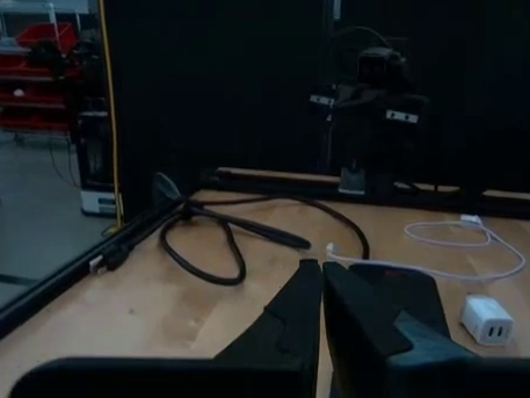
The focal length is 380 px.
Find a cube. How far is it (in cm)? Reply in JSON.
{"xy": [486, 320], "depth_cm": 34.7}
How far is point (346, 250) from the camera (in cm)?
53.2
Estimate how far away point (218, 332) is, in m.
0.36
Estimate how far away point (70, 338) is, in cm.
34.2
